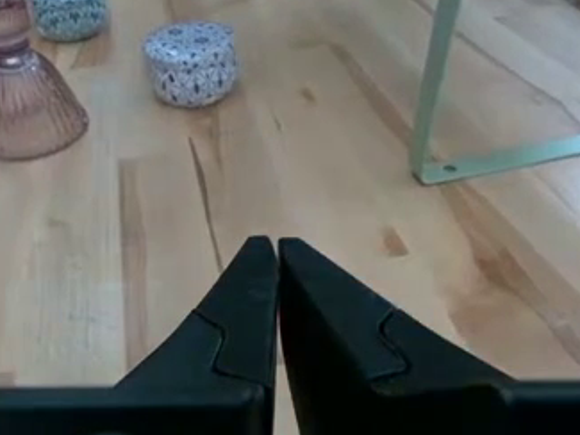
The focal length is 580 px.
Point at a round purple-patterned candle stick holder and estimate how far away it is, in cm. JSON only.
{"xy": [188, 49], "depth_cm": 36.5}
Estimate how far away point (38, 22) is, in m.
0.472
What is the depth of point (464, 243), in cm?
27.3
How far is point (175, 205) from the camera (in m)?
0.306
